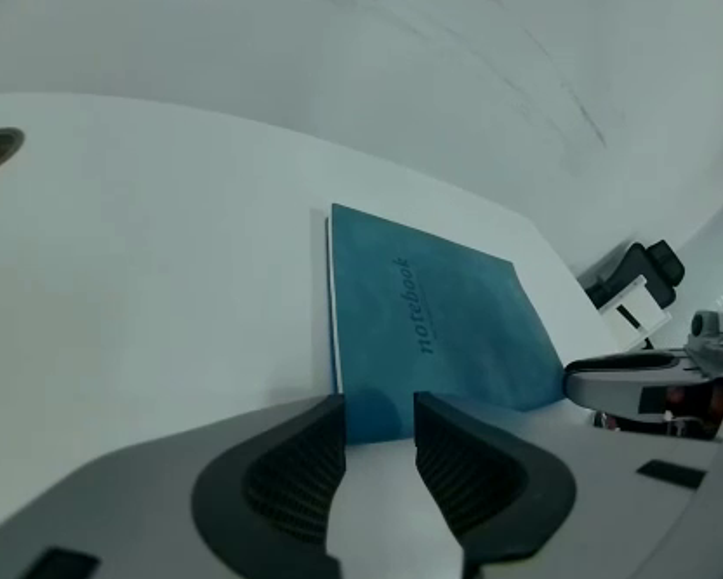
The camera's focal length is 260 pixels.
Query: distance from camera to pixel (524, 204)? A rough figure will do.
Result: 0.76 m
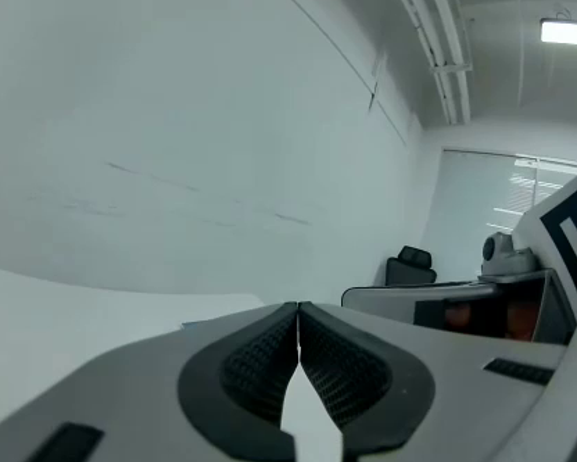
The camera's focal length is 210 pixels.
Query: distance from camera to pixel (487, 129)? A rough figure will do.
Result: 1.63 m
